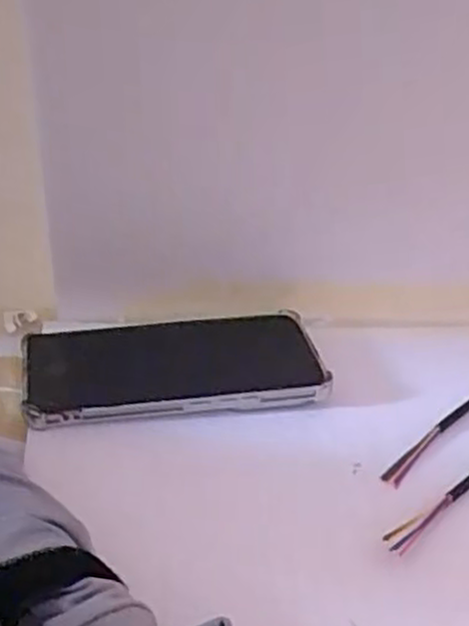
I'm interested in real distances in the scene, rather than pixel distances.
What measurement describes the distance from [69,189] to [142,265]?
0.232 feet

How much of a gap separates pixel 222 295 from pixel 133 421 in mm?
113

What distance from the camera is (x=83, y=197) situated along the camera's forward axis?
45.9cm

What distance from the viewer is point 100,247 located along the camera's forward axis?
1.605 ft

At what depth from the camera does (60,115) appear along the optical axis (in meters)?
0.405

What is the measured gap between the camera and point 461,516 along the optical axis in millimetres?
364

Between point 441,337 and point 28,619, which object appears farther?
point 441,337

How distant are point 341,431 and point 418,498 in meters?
0.053

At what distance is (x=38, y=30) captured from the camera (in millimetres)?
350

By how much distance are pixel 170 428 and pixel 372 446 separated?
0.341 feet

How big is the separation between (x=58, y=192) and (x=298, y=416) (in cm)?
19.3

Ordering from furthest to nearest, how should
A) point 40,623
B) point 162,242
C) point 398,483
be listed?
1. point 162,242
2. point 398,483
3. point 40,623

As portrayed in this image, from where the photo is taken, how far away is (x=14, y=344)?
457mm

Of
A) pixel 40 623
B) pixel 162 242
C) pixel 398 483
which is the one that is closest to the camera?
pixel 40 623

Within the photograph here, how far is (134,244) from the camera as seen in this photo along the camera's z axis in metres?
0.484

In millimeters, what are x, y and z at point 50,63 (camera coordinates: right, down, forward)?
(-88, -118, 371)

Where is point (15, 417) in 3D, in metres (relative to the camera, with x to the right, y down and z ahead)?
(-0.121, 0.058, 0.416)

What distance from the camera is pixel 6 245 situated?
48.9cm

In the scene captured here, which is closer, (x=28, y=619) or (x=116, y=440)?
(x=28, y=619)

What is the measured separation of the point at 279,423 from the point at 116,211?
164 mm

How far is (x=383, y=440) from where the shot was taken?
1.308ft

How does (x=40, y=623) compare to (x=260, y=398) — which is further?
(x=260, y=398)

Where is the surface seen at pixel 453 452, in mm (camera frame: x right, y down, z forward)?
(110, 71, 394)
